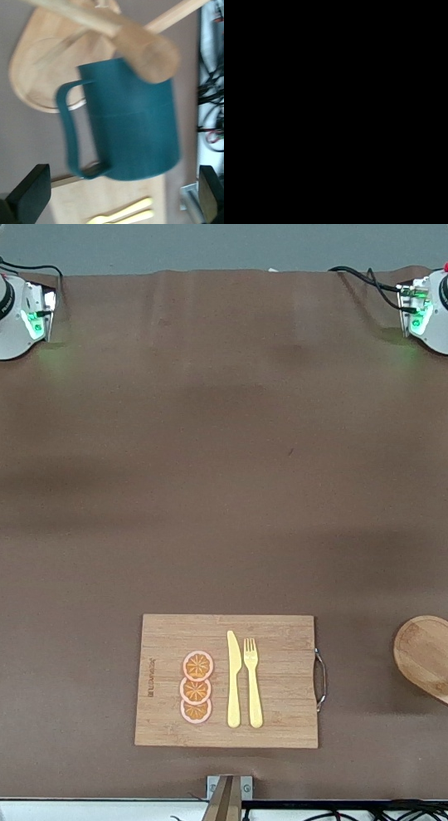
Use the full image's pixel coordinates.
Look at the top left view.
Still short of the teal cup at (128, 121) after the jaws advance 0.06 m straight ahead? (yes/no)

No.

